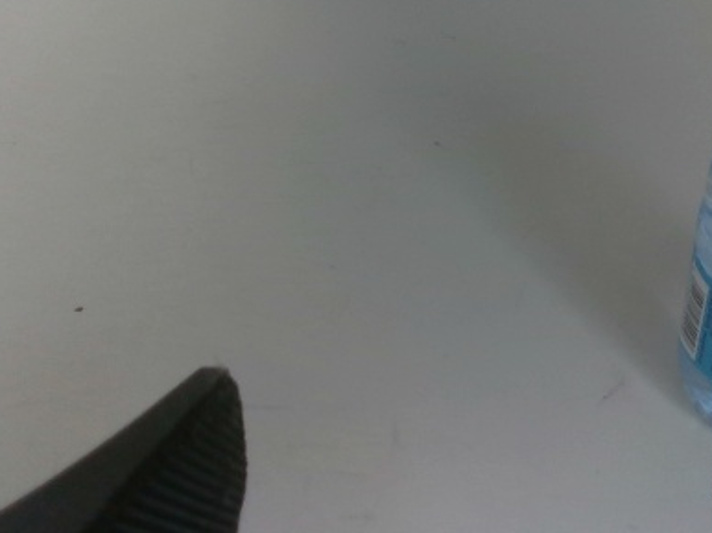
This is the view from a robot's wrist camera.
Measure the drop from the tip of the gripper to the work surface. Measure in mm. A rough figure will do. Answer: 136 mm
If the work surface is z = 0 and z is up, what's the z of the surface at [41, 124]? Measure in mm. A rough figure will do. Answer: 0 mm
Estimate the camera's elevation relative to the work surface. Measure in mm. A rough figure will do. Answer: 231 mm
